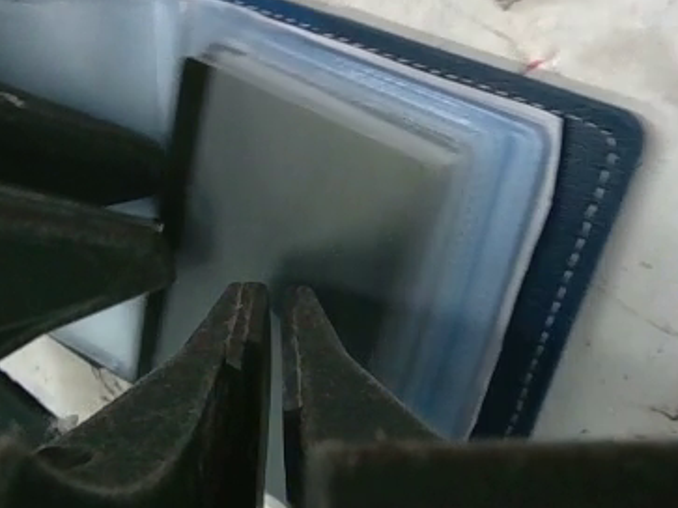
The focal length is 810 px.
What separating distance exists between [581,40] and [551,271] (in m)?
0.039

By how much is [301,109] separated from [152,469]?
0.094 meters

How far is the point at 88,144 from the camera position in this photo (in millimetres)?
161

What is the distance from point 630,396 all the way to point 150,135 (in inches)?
4.18

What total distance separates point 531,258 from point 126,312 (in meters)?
0.105

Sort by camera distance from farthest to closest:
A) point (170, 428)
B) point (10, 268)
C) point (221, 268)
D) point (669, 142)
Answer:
point (221, 268), point (10, 268), point (669, 142), point (170, 428)

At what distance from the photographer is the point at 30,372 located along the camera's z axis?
0.762 ft

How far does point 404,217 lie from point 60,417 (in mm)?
136

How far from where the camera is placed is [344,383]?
0.096 meters

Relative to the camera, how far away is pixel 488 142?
13.6 centimetres

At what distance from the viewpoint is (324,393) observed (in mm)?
93

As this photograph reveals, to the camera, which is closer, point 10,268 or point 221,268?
point 10,268

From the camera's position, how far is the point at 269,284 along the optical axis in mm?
168

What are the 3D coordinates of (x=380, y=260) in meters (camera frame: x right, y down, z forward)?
(0.007, 0.001, 0.152)

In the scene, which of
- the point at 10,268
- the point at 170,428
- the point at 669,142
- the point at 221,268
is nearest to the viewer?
the point at 170,428

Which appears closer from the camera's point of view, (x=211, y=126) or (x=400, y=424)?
(x=400, y=424)

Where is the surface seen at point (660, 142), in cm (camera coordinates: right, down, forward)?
(4.9, -1.7, 12.4)

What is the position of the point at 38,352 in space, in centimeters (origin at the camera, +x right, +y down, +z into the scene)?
(-8.5, 2.8, 22.8)

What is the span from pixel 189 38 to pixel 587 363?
9.8cm

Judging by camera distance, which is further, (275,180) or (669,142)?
(275,180)

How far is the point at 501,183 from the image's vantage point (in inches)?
5.41

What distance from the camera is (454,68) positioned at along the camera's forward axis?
5.37 inches

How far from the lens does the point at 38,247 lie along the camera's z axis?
14.3 cm
